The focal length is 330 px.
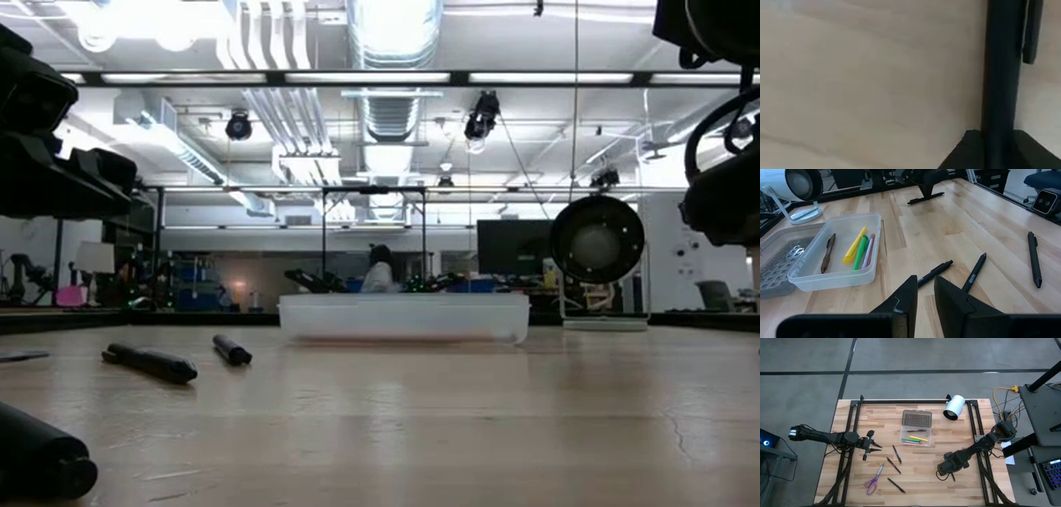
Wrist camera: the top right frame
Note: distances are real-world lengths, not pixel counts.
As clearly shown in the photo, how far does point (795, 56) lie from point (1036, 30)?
0.211 feet

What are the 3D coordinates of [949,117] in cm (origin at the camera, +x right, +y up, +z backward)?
(1.2, -1.0, -9.8)

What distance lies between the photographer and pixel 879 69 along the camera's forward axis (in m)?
0.094

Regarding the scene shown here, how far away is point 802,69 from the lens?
0.096m

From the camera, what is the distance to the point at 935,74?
92 millimetres

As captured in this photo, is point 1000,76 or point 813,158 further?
point 813,158

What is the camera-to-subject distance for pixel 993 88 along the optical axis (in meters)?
0.090

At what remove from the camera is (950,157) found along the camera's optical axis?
8.3 centimetres

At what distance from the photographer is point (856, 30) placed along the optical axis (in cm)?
8.9

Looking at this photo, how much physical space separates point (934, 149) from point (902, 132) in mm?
11

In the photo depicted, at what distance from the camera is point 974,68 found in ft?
0.298

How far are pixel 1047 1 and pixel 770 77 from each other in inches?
3.05

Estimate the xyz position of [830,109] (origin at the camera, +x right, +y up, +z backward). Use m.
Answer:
(-0.022, -0.007, -0.101)

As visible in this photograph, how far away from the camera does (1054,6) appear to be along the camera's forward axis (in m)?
0.081

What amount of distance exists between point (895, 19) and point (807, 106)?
0.037 m

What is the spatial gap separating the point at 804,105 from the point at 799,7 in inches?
1.11

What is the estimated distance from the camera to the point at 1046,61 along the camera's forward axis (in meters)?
0.088

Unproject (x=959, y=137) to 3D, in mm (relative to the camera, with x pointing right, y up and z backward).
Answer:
(15, -16, -101)
